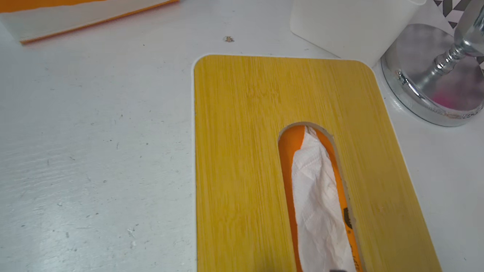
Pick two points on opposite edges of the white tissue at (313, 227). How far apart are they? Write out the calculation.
Actual size: about 2.7 cm
Endpoints: (297, 229), (344, 225)
Size in the image = sqrt((344 - 297)^2 + (229 - 225)^2) = 47 px
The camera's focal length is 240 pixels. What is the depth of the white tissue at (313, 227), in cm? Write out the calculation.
Depth = focal length * actual size / size in the image = 240 * 2.7 / 47 = 13.8 cm
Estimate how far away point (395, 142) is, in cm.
16.6
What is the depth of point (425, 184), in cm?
27.7
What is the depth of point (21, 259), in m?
0.171
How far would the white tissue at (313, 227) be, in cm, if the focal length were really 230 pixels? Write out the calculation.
Depth = focal length * actual size / size in the image = 230 * 2.7 / 47 = 13.2 cm
